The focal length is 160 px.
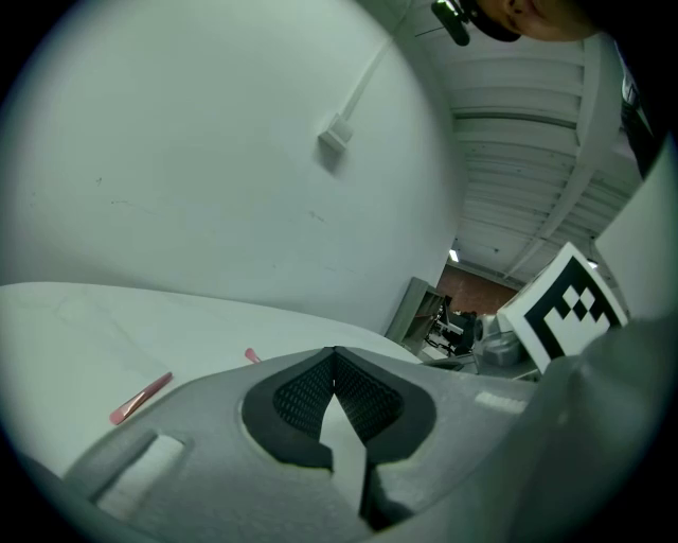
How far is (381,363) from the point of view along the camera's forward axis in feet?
0.266

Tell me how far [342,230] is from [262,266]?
31.9 cm

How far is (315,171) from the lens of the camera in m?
0.449

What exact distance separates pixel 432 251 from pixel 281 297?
139.0 cm

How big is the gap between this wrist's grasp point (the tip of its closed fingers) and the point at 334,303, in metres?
0.603

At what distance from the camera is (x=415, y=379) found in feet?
0.207

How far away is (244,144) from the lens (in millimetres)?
305

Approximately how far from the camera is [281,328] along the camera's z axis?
1.337 ft

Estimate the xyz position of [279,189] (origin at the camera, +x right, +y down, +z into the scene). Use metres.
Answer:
(-0.162, -0.227, 0.406)

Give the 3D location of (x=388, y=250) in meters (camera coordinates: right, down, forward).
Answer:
(0.279, -0.106, 0.845)

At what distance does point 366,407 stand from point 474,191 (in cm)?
309.2

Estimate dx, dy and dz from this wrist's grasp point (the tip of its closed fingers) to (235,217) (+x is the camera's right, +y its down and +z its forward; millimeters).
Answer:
(-270, -189, 253)

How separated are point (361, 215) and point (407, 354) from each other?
1.879 ft

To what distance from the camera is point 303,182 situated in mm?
441

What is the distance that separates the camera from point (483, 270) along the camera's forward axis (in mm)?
4301

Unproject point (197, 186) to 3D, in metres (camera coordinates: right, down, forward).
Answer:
(-0.328, -0.198, 0.279)

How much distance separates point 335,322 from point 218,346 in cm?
40.0

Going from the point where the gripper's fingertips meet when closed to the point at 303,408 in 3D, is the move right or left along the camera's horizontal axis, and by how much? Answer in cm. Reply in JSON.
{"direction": "left", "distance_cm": 2.6}

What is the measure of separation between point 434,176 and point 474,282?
596.0 cm

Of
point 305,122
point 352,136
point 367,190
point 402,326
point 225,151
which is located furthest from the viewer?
point 402,326

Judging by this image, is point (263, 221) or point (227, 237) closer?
point (227, 237)

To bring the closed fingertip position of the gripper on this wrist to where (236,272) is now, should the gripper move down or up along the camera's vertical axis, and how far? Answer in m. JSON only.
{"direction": "up", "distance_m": 0.048}

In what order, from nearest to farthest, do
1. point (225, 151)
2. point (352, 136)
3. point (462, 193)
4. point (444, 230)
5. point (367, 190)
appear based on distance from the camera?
point (225, 151)
point (352, 136)
point (367, 190)
point (444, 230)
point (462, 193)

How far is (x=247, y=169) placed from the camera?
0.335 m

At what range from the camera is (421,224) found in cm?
102.0

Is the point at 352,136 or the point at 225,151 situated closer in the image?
the point at 225,151
